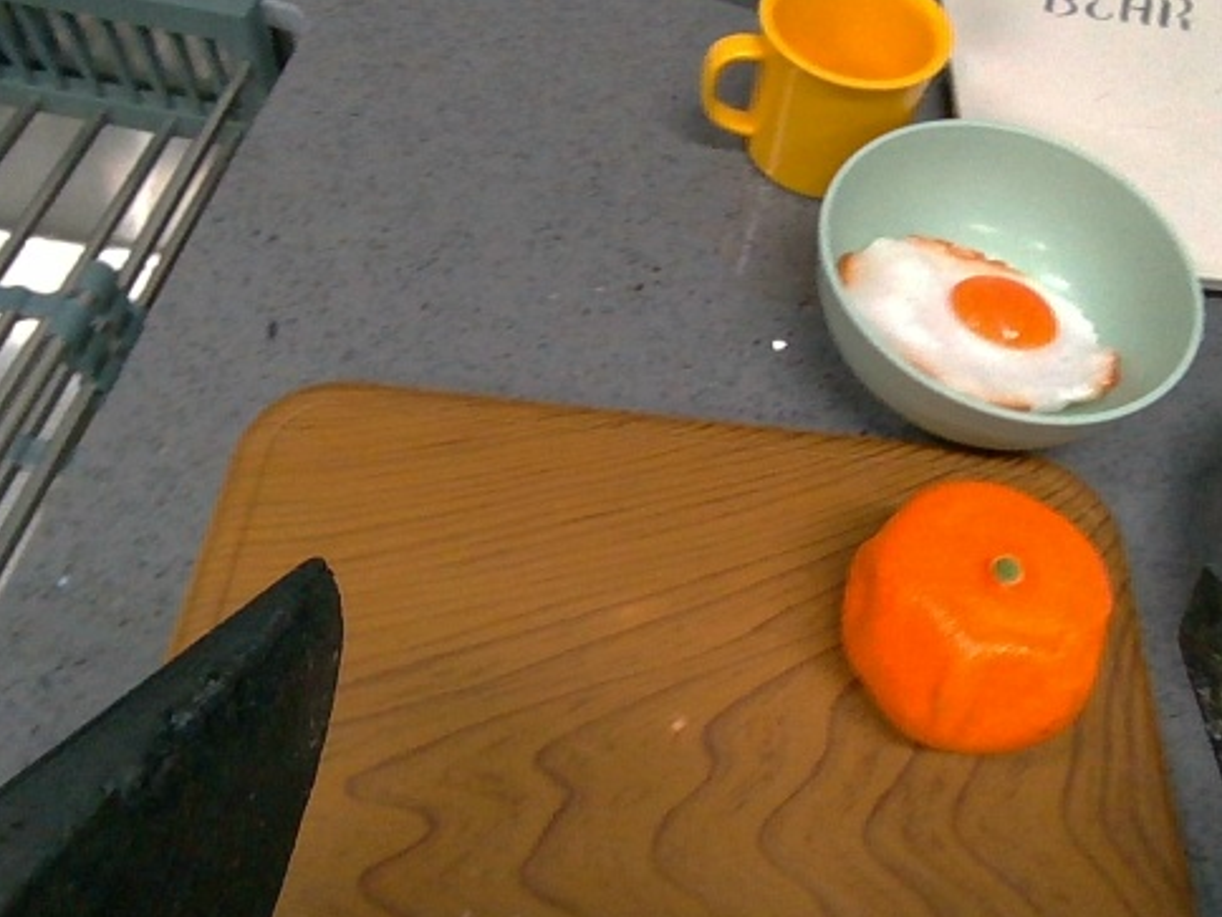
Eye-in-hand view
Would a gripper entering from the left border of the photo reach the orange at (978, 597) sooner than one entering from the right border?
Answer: no
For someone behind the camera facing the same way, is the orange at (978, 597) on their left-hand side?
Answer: no
